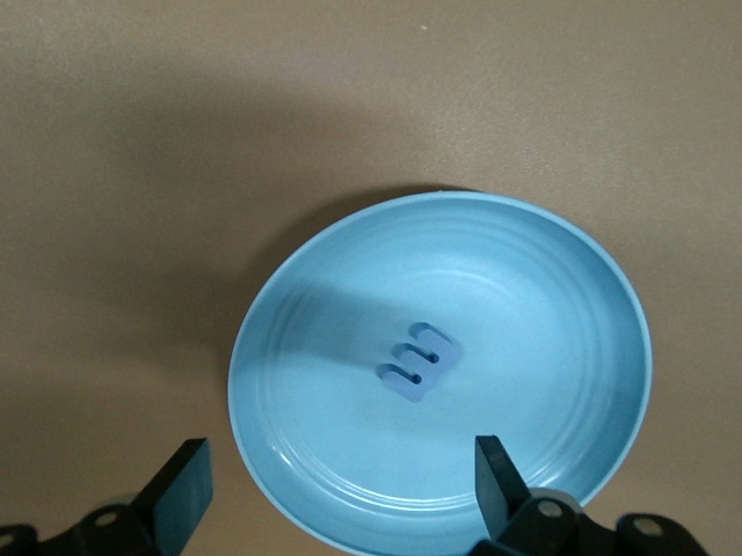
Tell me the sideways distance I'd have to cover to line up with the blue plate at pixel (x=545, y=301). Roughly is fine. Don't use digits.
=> right: ninety-five millimetres
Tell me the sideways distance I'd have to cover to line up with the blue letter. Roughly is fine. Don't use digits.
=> right: thirty-three millimetres
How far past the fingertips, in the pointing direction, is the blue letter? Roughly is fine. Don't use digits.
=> fifty-five millimetres
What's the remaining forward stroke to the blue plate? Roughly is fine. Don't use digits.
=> fifty-seven millimetres
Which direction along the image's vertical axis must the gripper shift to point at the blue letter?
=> up
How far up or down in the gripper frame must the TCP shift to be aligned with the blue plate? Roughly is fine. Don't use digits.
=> up: forty-three millimetres
